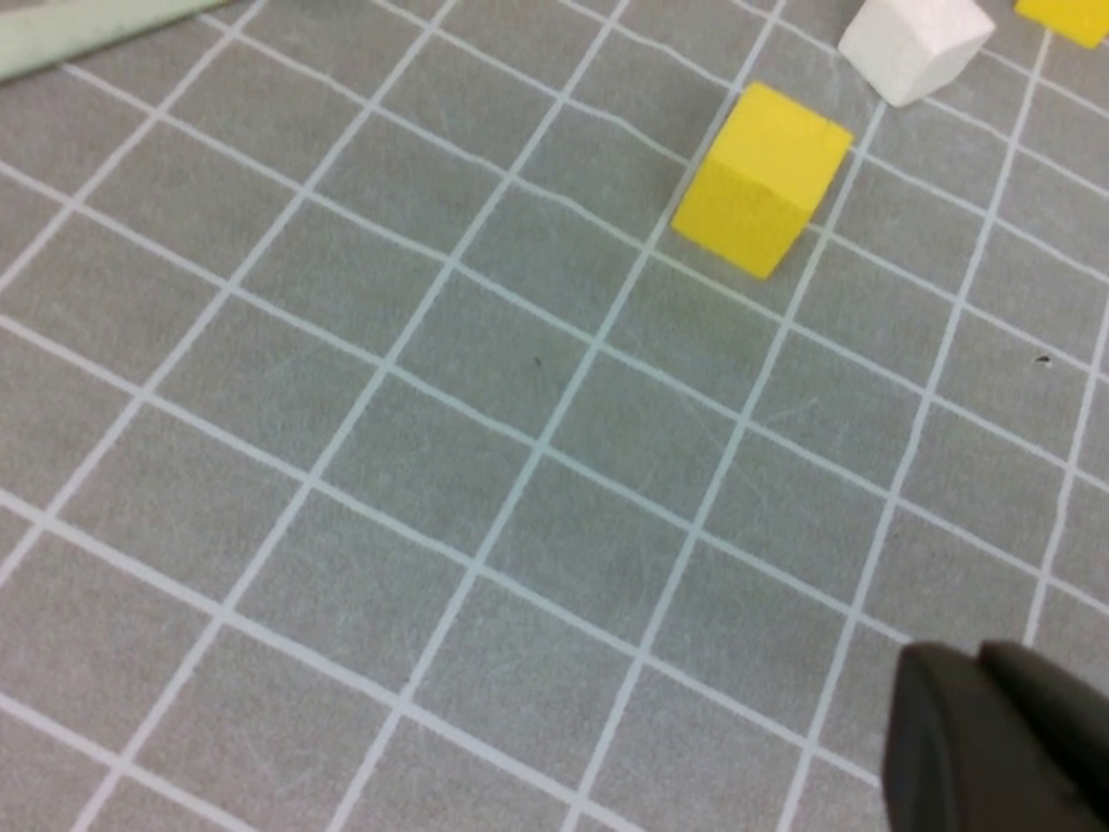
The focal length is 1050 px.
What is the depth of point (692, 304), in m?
0.325
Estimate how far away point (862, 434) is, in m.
0.319
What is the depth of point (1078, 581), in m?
0.314
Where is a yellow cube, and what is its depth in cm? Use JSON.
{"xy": [771, 163], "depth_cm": 30.8}
